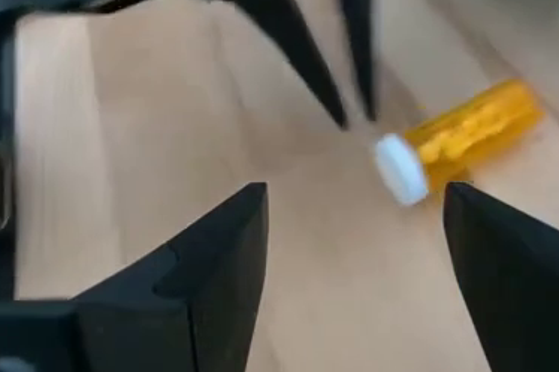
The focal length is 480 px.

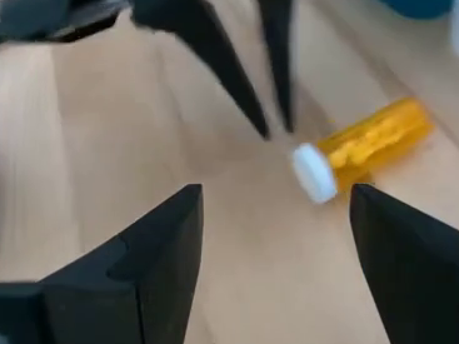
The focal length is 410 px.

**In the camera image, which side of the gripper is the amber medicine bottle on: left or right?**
right

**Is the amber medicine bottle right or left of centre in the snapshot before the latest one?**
right

